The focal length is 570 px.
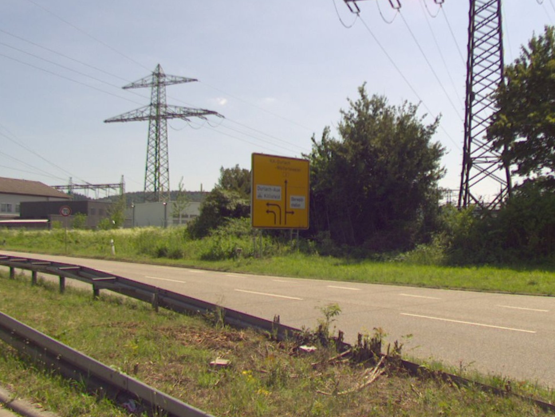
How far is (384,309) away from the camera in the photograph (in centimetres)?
1220

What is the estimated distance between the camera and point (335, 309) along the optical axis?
39.9 feet

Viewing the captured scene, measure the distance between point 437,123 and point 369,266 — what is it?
1009 cm

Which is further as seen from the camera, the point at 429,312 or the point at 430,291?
the point at 430,291

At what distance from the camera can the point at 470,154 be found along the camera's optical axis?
111 ft

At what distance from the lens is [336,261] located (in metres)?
26.8

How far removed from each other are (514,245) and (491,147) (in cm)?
678

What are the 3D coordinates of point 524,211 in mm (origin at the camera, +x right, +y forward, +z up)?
(10500, 23692, -113)

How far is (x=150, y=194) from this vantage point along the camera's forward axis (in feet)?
264

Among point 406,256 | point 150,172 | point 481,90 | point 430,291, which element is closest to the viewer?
point 430,291

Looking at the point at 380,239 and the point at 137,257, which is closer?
the point at 380,239

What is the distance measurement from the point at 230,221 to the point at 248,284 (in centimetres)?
2291

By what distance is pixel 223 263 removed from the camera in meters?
27.4

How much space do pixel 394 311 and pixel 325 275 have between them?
33.8 ft

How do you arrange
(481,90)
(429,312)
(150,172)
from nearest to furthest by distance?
(429,312), (481,90), (150,172)

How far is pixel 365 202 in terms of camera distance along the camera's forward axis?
34.0 metres

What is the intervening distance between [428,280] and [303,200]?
945 centimetres

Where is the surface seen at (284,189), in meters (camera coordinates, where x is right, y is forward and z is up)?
(0.39, 27.51, 0.88)

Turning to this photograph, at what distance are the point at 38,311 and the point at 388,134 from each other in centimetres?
2385

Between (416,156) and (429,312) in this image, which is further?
(416,156)

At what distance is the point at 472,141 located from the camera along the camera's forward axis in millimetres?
36193

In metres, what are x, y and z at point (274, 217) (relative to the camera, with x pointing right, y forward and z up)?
(-0.11, 27.06, -0.42)

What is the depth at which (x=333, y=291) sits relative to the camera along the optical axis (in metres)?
16.8
